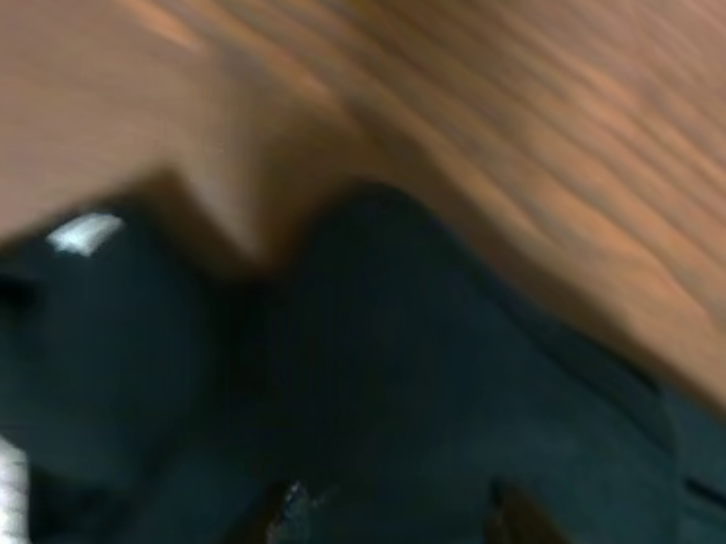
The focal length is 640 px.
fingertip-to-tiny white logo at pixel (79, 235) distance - 155 millimetres
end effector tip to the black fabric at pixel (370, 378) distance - 134 millimetres
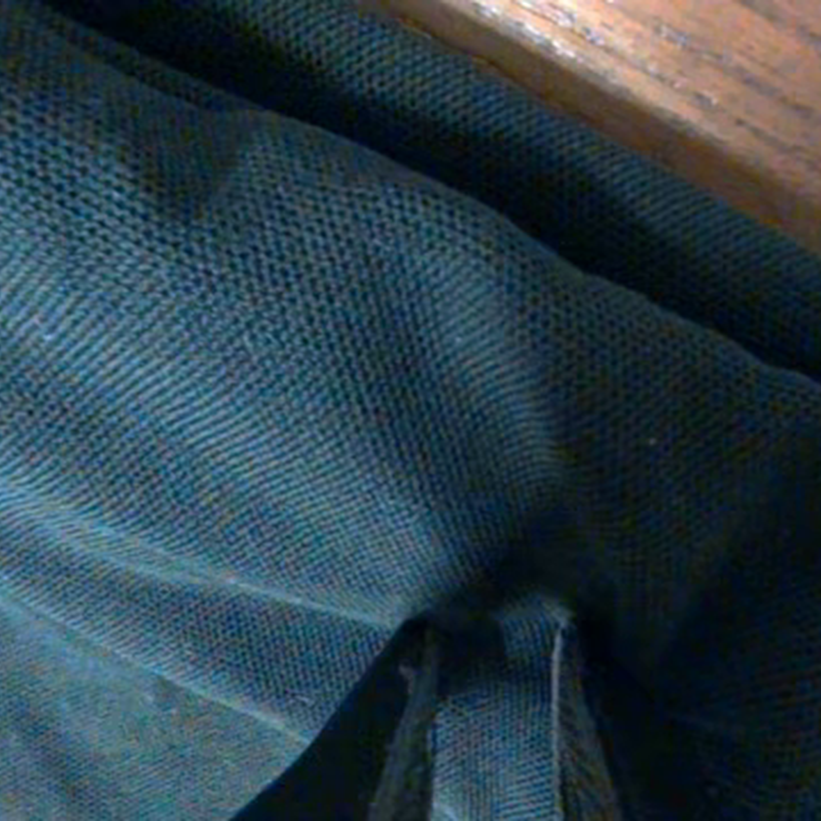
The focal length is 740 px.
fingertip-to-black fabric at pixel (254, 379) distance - 48 millimetres
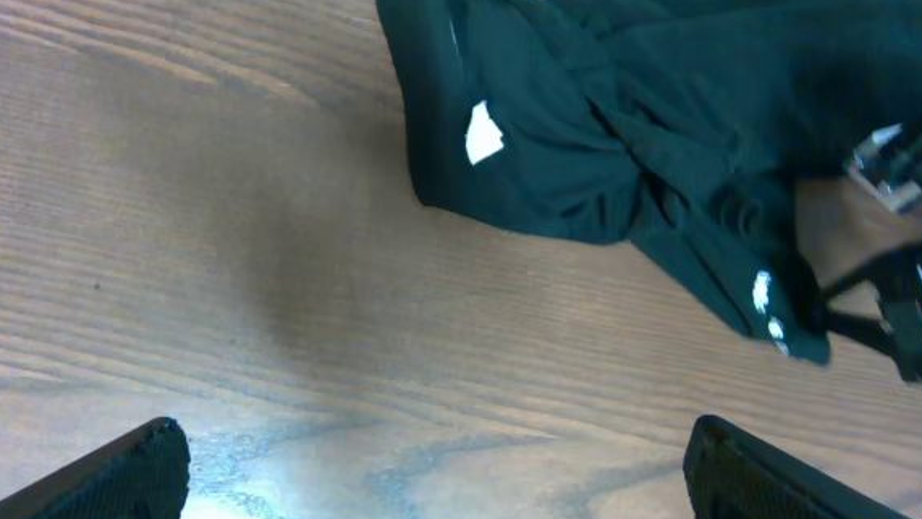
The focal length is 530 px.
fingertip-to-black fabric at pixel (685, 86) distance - 372 millimetres
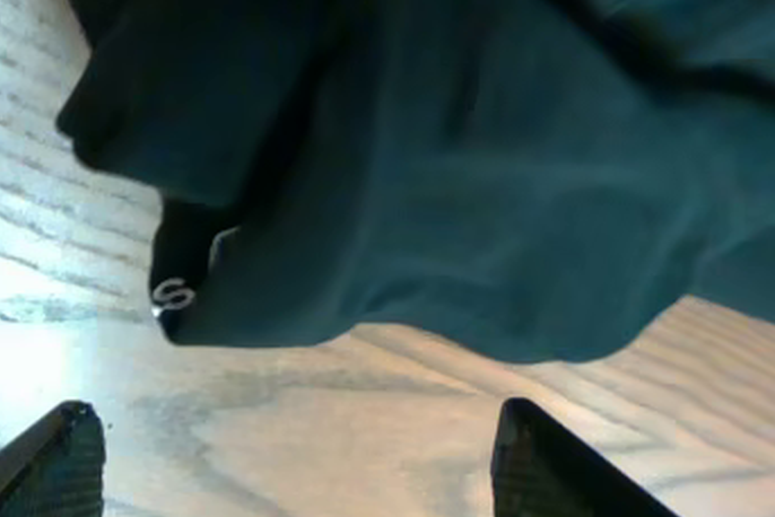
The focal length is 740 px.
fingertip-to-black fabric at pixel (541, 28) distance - 105 millimetres
